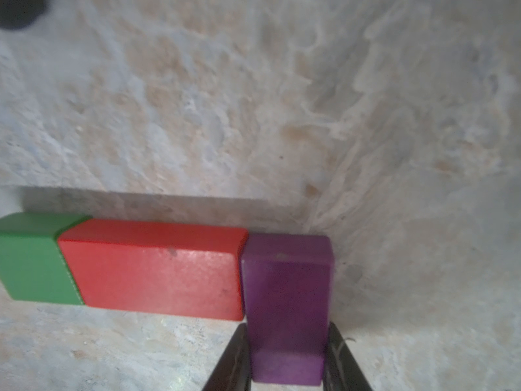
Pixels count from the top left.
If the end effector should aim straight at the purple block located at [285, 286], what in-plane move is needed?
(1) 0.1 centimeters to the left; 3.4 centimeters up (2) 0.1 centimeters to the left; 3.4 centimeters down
1
